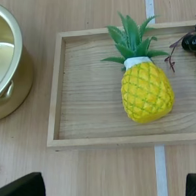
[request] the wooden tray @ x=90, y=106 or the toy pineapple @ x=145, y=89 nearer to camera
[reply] toy pineapple
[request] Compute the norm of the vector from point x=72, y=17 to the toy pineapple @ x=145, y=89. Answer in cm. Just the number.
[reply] 20.6
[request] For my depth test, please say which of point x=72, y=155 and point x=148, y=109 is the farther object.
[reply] point x=72, y=155
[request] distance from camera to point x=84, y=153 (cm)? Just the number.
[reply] 32.2
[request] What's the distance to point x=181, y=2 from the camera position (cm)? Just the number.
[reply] 36.6
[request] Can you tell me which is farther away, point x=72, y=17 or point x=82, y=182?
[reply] point x=72, y=17
